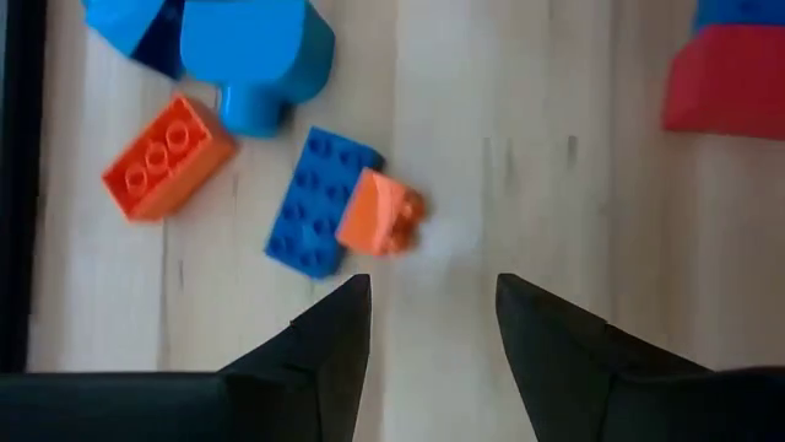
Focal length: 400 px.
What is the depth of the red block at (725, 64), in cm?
14.4
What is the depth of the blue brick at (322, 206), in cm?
18.1
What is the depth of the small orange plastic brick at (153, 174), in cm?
20.6
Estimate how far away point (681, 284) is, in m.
0.161
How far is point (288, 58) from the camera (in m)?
0.172
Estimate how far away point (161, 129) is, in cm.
19.9
